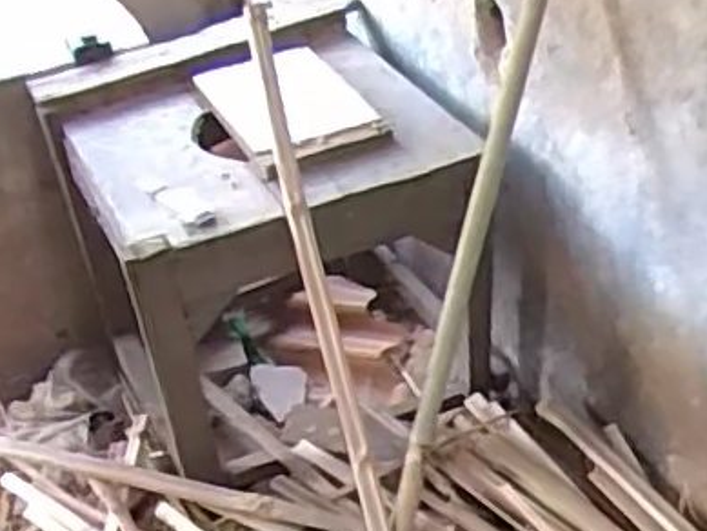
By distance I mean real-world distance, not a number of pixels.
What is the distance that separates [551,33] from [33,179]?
0.634 meters

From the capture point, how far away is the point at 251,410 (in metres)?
1.429

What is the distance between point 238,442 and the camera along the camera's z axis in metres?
1.322

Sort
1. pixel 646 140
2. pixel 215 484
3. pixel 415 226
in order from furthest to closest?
pixel 215 484
pixel 415 226
pixel 646 140

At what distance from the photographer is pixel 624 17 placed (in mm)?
943

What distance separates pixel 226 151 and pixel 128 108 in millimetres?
142

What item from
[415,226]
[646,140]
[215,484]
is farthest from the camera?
[215,484]

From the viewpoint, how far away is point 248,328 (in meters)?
1.594

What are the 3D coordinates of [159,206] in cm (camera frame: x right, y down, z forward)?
(-19.9, -6.0, 108.4)

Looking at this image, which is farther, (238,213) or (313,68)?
(313,68)

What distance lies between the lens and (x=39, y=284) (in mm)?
1321

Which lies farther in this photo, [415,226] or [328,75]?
[328,75]

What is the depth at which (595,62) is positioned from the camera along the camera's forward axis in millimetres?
1014

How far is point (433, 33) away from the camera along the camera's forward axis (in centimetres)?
123.2

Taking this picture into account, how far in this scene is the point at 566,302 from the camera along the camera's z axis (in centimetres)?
121.5

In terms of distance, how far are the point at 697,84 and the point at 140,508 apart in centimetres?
76.8

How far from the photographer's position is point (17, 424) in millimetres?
1386

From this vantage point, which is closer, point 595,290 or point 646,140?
point 646,140

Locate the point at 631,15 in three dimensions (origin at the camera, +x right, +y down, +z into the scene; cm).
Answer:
(24.9, -22.3, 93.5)

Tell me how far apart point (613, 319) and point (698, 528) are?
0.243 m

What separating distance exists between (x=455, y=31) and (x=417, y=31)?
0.060 meters

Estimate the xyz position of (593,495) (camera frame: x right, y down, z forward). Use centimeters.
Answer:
(27.5, 26.3, 116.4)

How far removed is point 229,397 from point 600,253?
21.80 inches
